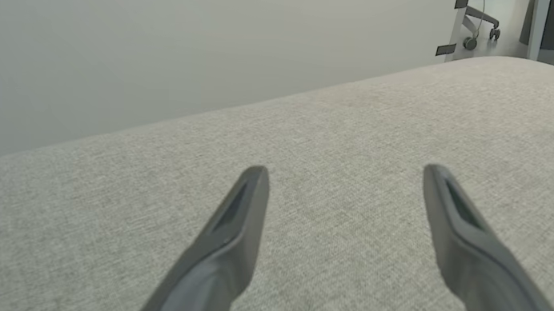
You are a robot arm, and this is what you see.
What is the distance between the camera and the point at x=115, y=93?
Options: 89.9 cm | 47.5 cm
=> 47.5 cm
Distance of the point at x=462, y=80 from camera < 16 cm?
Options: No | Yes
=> No
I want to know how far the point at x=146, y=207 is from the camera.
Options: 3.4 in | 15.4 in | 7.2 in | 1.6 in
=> 7.2 in
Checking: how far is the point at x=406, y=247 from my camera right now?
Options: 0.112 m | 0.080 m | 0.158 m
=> 0.158 m
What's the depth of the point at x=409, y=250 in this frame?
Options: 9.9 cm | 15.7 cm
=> 15.7 cm
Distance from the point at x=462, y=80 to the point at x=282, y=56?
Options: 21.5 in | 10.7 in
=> 10.7 in
